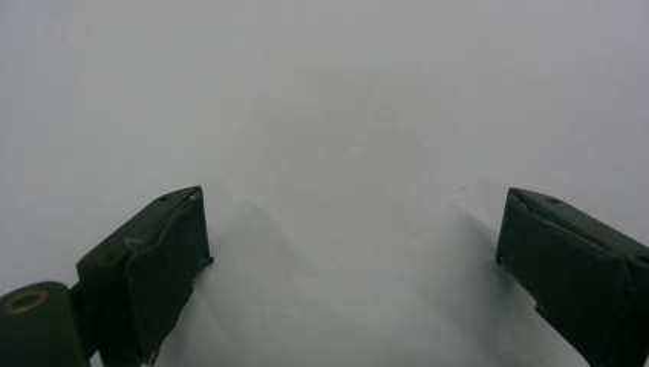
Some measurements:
Which is further into the scene, the point at column 299, row 32 or the point at column 524, row 282?
the point at column 299, row 32

How far is the point at column 112, row 14 from me, looking through this camera? Report lengths in inches. No need to be exact.
6 inches

what depth is the point at column 190, row 63 at
Report lengths in inches. No need to be exact.
5 inches

